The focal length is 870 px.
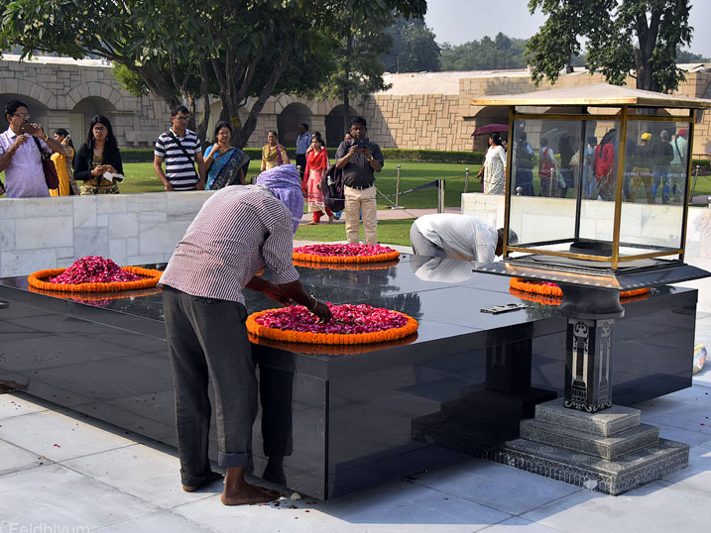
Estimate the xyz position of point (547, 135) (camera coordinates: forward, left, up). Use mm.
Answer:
(5005, -1103, 753)

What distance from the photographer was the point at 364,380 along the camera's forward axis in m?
4.33

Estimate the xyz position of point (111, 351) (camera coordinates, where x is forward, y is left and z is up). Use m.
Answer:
(5.38, 1.50, -0.52)

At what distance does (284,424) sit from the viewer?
4.36 metres

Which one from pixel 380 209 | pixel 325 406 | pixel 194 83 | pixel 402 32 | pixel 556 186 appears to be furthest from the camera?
pixel 402 32

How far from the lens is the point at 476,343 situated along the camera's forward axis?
490cm

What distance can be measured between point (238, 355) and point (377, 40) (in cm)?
3559

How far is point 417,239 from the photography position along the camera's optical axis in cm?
861

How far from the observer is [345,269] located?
7.40 m

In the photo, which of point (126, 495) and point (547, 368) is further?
point (547, 368)

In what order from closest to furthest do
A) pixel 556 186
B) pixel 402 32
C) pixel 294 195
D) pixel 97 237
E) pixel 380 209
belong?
pixel 556 186, pixel 294 195, pixel 97 237, pixel 380 209, pixel 402 32

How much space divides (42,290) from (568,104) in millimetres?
3702

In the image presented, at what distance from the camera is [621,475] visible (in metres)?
4.51

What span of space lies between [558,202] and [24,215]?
6.30 meters

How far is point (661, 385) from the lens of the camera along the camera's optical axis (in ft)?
20.6

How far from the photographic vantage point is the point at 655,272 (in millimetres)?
4696

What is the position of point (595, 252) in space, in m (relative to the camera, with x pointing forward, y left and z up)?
(5.07, -1.39, 0.08)

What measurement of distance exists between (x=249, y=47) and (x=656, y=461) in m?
14.2

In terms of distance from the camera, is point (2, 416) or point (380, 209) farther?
point (380, 209)

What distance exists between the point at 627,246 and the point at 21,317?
4.04 metres

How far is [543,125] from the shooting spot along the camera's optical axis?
496 centimetres

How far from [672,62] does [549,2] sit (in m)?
4.29

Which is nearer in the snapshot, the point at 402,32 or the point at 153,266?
the point at 153,266
